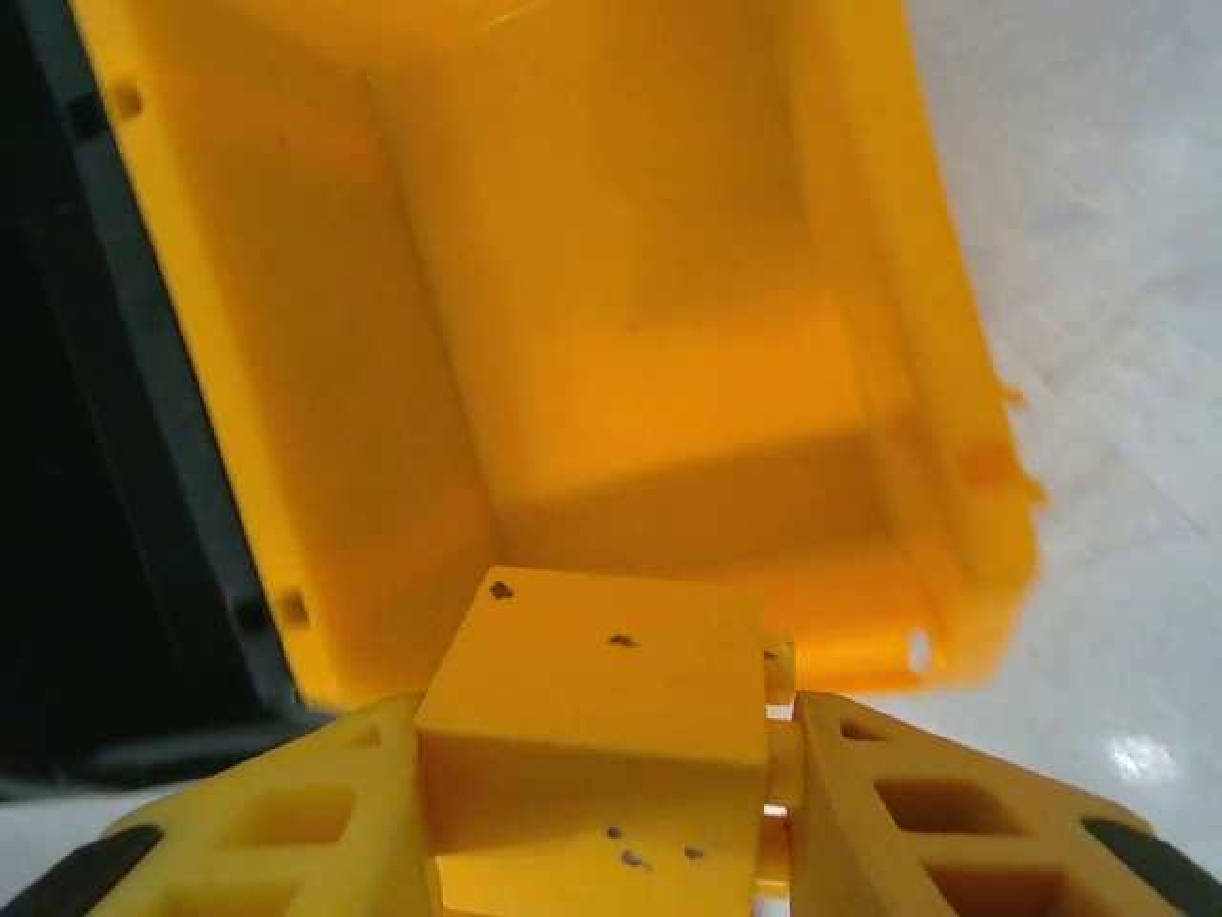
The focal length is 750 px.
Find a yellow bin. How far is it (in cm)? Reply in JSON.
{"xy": [562, 285], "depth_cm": 18.7}
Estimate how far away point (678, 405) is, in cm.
18.6
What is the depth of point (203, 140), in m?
0.127
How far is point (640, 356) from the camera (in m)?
0.186
